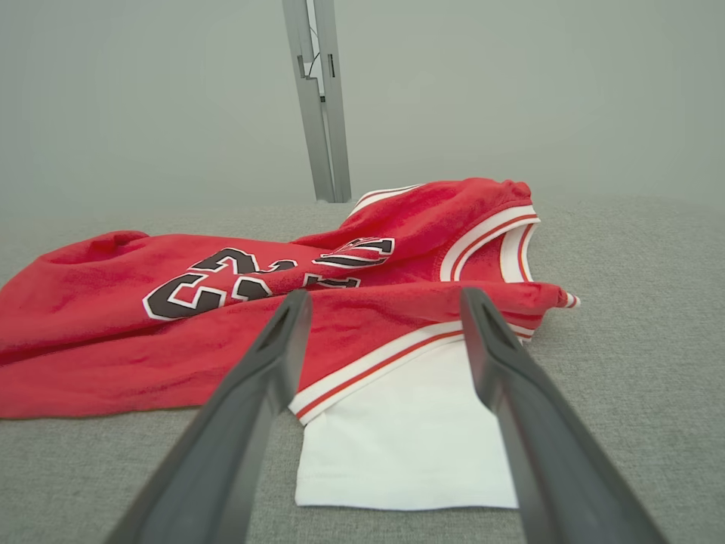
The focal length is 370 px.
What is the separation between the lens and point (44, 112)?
0.729 meters

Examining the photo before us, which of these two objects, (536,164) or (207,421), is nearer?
(207,421)

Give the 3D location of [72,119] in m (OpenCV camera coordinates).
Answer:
(-0.576, -0.303, 0.732)

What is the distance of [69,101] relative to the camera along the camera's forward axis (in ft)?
2.336

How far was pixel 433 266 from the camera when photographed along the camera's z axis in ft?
0.984

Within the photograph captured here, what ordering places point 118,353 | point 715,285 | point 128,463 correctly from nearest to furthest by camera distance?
point 128,463
point 118,353
point 715,285

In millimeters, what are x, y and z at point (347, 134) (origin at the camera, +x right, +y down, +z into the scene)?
(-27, -258, 697)

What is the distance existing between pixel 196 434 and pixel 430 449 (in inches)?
6.20

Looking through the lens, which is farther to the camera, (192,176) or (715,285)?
(192,176)

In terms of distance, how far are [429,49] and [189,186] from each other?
542 millimetres

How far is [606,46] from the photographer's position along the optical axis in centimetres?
57.1

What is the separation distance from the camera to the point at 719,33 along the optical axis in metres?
0.539

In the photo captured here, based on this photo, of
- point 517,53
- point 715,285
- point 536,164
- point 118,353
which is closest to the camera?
point 118,353

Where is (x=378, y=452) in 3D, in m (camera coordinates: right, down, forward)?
(0.009, 0.095, 0.194)

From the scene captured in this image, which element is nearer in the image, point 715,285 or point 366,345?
point 366,345

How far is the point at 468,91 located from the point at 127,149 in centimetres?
67.6

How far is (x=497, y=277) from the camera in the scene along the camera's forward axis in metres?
0.305

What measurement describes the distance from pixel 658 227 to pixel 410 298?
31.2 centimetres

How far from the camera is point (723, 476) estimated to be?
0.174m

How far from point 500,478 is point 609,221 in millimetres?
319

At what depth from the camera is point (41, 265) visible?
27.2cm

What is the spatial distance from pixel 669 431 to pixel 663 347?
66mm

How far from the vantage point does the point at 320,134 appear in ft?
2.306
